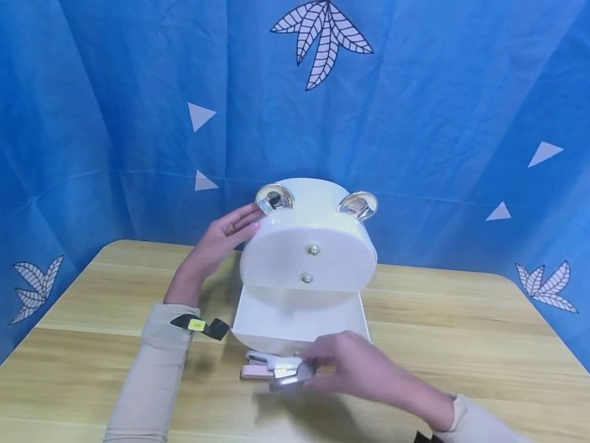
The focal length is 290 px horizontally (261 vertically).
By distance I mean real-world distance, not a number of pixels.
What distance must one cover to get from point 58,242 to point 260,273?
40.4 cm

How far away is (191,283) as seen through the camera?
0.41 metres

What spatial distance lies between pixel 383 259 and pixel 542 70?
1.600ft

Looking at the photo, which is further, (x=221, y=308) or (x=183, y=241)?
(x=183, y=241)

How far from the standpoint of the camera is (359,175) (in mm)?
578

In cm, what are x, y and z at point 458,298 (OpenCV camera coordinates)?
(36.3, 19.0, 66.1)

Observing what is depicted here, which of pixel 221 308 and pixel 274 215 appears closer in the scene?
pixel 274 215

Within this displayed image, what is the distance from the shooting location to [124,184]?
23.45 inches

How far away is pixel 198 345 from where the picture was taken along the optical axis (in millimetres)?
500

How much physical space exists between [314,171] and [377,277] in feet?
1.23

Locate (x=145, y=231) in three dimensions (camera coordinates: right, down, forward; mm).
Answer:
(-362, 27, 686)

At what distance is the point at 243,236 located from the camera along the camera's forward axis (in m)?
0.44

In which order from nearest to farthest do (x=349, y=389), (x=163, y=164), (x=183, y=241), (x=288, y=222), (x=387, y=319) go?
1. (x=349, y=389)
2. (x=288, y=222)
3. (x=163, y=164)
4. (x=387, y=319)
5. (x=183, y=241)

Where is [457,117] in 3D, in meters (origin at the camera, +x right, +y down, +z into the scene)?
(0.272, -0.194, 0.497)

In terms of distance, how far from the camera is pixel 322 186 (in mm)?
563

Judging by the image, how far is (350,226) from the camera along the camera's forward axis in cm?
47.6

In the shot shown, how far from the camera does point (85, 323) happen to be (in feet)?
1.64

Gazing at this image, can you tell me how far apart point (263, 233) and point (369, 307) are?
0.38 m

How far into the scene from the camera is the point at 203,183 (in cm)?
59.4

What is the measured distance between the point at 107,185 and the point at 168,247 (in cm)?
20.8

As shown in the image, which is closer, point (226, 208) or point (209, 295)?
point (209, 295)

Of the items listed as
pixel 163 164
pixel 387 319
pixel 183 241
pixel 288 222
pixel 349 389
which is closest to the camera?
pixel 349 389

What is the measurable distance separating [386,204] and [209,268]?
0.40 meters
